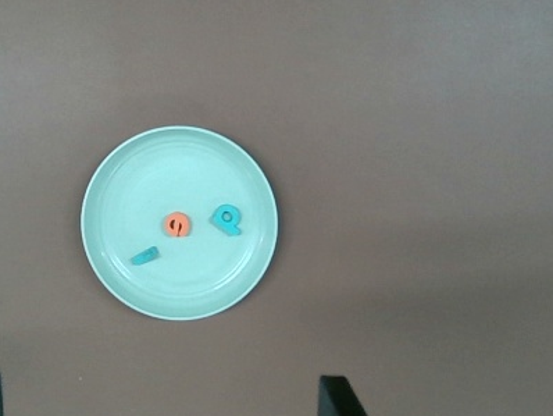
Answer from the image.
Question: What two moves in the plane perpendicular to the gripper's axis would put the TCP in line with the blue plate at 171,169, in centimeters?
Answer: Shift 1.6 cm left and 3.7 cm up.

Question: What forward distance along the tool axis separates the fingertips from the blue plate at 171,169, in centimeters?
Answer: The blue plate at 171,169: 40.0 cm.

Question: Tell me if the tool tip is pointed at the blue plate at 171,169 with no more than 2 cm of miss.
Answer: no

